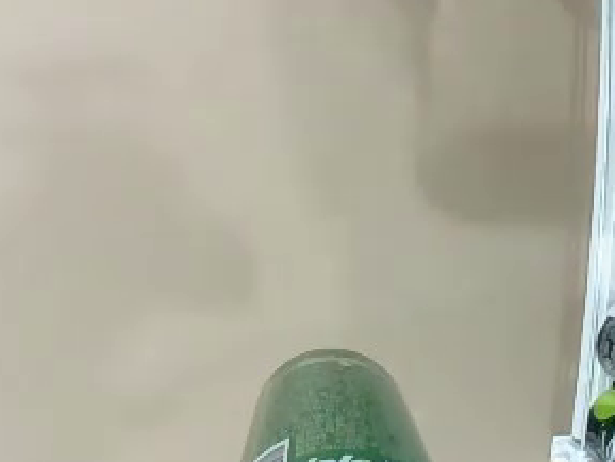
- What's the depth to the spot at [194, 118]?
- The spot at [194, 118] sits about 47.6 cm away.
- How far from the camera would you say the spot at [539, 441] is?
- Roughly 50.9 cm.
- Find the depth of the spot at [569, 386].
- About 50.5 cm.
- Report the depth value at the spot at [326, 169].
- Depth: 48.3 cm.
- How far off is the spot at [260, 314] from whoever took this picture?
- 49.0 cm from the camera.
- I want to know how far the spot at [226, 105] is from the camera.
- The camera is 47.6 cm from the spot at [226, 105].
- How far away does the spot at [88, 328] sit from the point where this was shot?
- Roughly 48.6 cm from the viewpoint.
